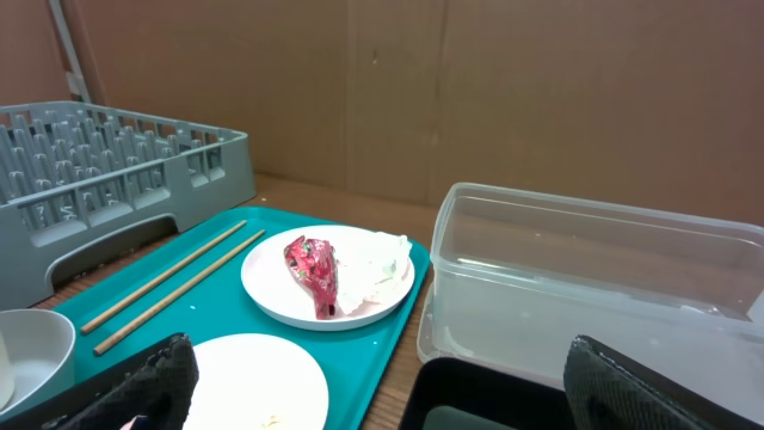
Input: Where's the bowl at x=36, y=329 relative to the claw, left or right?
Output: Left
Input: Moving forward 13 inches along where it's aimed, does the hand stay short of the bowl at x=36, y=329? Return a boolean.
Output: False
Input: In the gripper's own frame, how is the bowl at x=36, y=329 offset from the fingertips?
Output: Left 10.6 inches, down 5.3 inches and forward 6.3 inches
